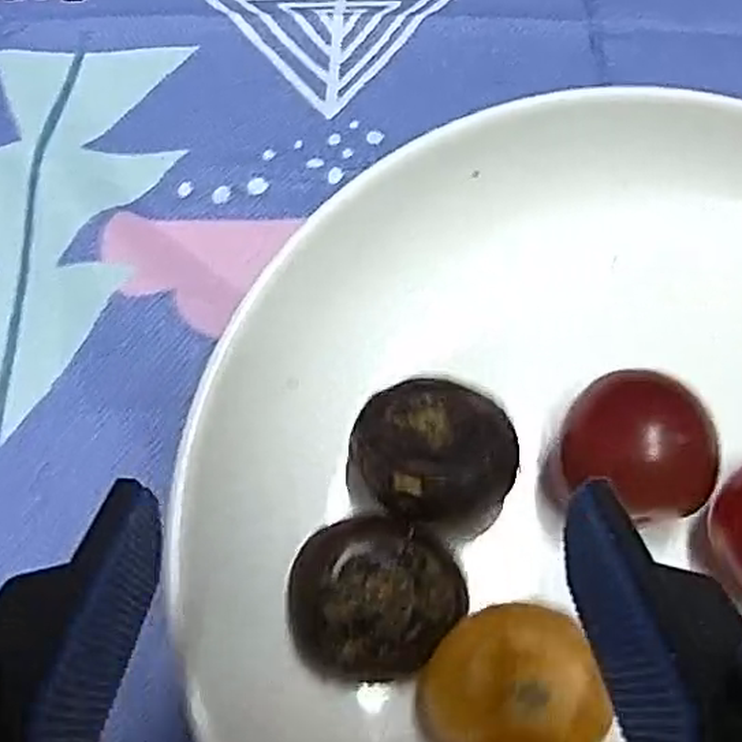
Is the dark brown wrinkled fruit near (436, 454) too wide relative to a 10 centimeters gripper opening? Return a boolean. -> false
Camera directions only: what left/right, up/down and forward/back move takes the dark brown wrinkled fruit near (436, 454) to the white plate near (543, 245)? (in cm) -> 3.6 centimeters right, 5.2 centimeters up and 4.8 centimeters forward
